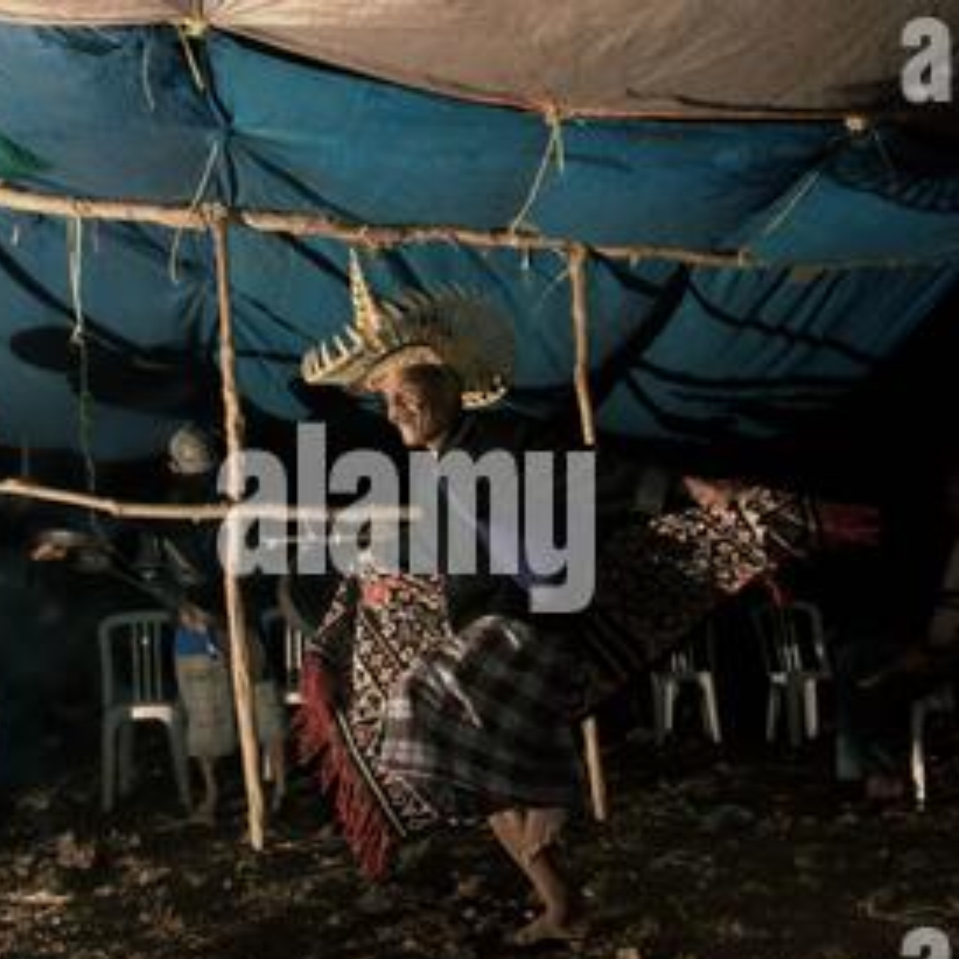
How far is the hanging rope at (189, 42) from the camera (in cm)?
391.1
